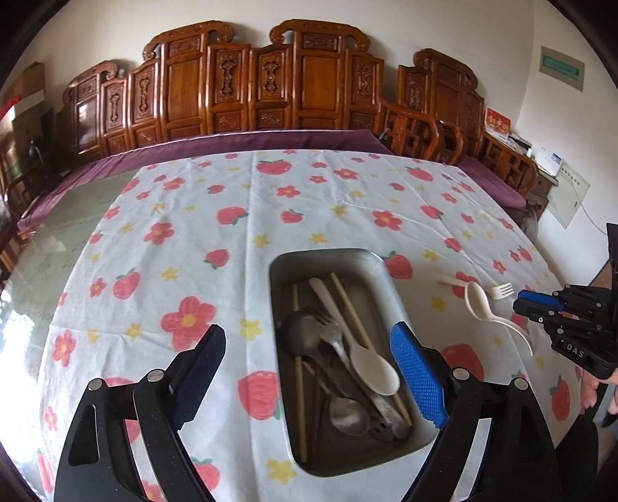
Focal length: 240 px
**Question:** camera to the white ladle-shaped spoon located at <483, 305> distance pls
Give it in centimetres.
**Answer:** Approximately 27.0 cm.

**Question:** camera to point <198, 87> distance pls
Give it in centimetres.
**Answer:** Approximately 86.0 cm.

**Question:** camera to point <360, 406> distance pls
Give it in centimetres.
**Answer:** Approximately 17.7 cm.

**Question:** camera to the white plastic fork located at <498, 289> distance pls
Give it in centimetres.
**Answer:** Approximately 29.0 cm.

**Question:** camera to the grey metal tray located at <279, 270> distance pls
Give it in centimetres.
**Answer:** Approximately 24.9 cm.

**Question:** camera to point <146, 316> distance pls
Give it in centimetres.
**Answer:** Approximately 23.3 cm.

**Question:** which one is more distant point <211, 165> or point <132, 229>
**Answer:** Point <211, 165>.

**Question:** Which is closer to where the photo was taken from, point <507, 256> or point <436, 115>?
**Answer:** Point <507, 256>.

